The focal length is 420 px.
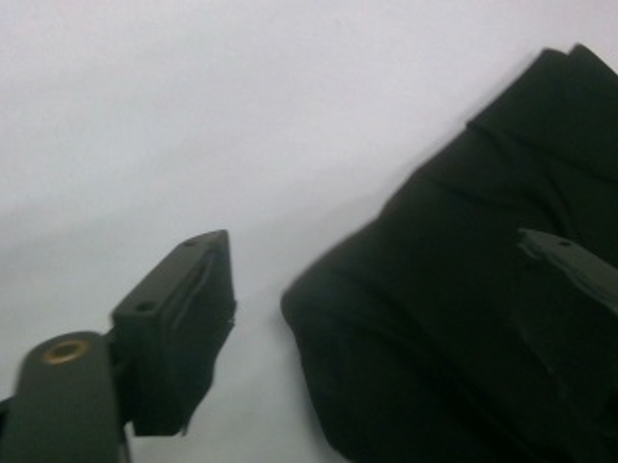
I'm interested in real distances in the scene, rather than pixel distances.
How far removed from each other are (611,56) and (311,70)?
0.557 ft

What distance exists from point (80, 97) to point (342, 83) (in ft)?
0.336

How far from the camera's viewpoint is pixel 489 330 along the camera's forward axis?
0.142 meters

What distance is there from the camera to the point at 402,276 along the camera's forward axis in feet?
0.466

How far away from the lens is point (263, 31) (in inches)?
7.20

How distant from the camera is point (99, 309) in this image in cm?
13.5

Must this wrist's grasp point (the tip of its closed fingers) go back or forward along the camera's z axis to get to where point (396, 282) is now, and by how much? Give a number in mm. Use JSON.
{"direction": "forward", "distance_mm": 27}

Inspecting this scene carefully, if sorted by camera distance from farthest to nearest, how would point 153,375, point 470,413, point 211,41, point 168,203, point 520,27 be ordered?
point 520,27 → point 211,41 → point 168,203 → point 470,413 → point 153,375

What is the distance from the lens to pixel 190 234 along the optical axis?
14.8 cm

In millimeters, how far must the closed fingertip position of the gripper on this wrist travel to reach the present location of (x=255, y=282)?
48

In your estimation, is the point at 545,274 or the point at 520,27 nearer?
the point at 545,274

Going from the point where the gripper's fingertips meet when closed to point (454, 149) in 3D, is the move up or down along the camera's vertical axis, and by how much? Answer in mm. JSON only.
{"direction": "up", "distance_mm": 43}

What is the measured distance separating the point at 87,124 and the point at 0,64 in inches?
1.54

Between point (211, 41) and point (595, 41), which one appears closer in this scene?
point (211, 41)

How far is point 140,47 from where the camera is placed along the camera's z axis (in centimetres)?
17.0

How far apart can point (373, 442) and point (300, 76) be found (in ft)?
0.464

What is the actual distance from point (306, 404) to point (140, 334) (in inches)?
3.35

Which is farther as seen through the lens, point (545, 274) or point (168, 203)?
point (168, 203)

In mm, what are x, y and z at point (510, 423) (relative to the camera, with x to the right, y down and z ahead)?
(61, 59, 124)

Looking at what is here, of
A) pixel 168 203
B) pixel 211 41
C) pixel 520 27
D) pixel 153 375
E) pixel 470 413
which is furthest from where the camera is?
pixel 520 27

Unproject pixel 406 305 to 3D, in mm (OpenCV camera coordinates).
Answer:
(32, 24, 135)

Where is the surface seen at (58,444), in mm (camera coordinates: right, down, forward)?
(-27, 23, 46)

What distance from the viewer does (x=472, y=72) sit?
19.6 centimetres

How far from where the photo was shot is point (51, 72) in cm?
16.0

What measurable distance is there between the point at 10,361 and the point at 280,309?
80 mm

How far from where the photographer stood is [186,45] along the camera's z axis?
0.570 ft

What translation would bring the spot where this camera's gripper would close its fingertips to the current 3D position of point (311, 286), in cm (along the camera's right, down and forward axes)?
(-1.4, 1.1, 3.0)
